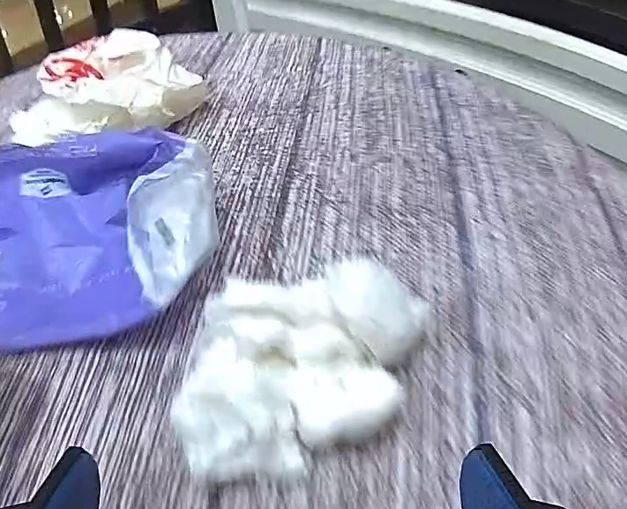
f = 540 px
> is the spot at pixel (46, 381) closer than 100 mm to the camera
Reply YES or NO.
NO
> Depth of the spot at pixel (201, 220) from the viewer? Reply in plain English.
The spot at pixel (201, 220) lies at roughly 211 mm from the camera.
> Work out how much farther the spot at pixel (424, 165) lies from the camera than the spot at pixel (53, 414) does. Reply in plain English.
The distance from the camera to the spot at pixel (424, 165) exceeds that to the spot at pixel (53, 414) by 95 mm.
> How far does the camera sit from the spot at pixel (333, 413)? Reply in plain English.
The image puts the spot at pixel (333, 413) at a depth of 158 mm.
